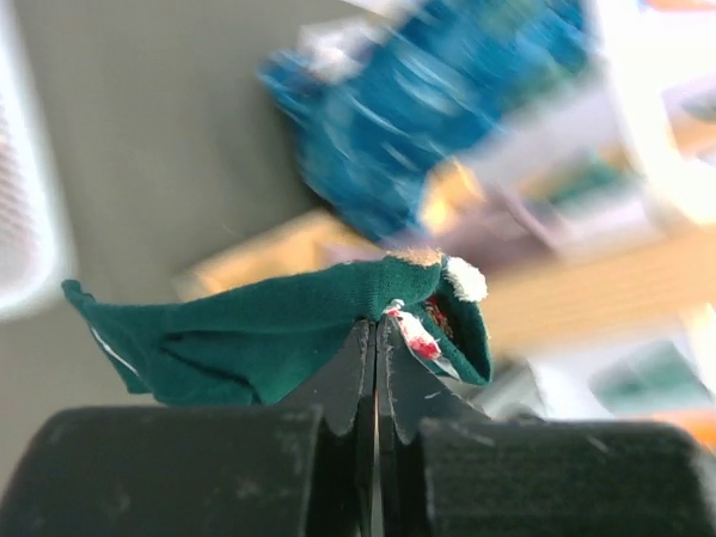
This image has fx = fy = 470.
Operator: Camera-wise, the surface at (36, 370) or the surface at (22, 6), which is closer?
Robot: The surface at (36, 370)
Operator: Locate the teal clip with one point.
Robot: I can't find the teal clip in this picture.
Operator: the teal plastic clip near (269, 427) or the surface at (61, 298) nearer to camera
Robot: I'd need a view that shows the teal plastic clip, and this one doesn't.
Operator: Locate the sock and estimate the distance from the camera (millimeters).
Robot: (259, 330), 145 mm
